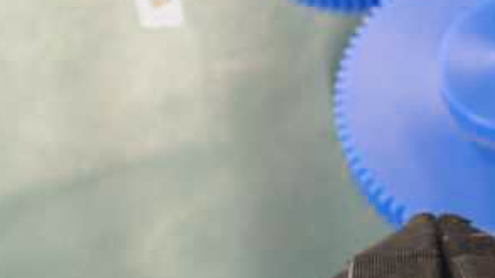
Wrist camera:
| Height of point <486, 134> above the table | 5.6 cm |
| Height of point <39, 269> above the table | 0.0 cm |
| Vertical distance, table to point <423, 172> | 4.9 cm |
